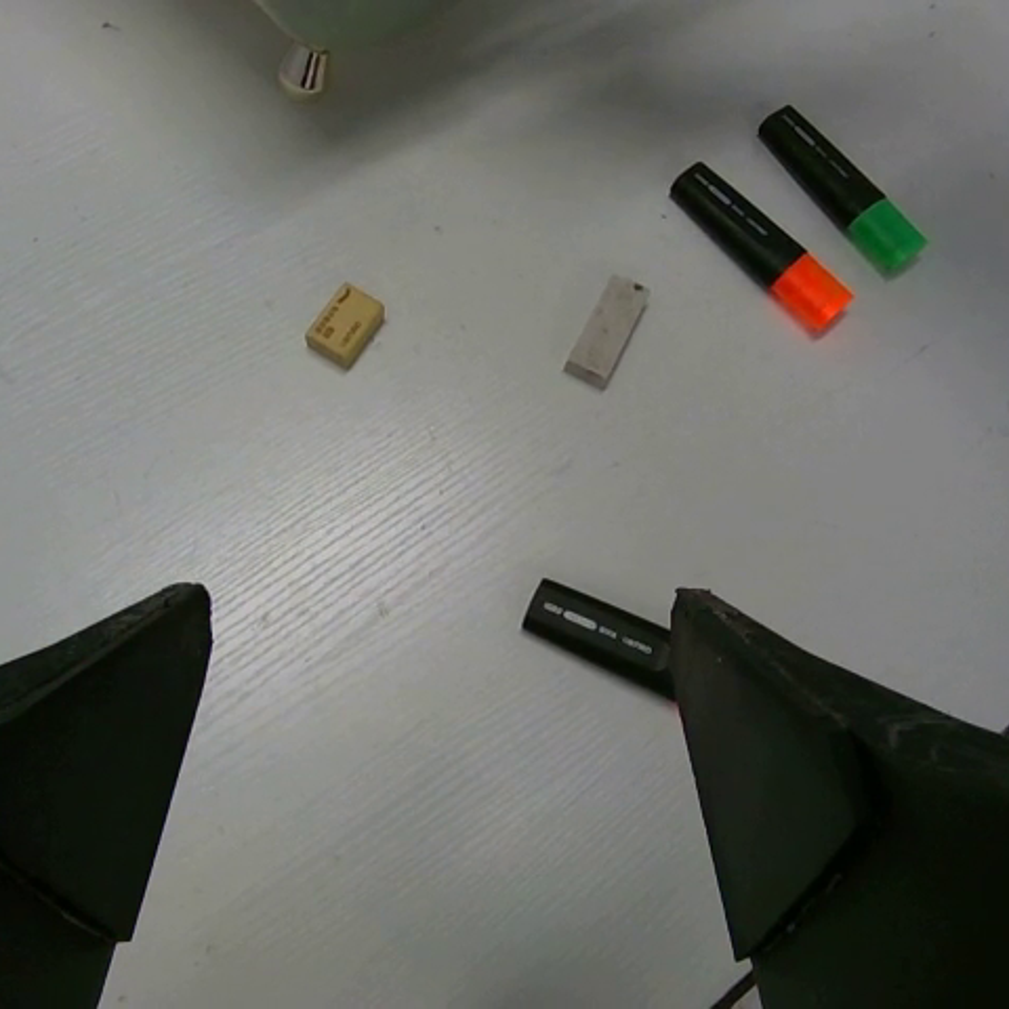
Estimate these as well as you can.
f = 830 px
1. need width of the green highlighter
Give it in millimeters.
Around 25 millimeters
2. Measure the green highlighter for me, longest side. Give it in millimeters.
Around 107 millimeters
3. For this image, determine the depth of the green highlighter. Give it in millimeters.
Around 424 millimeters
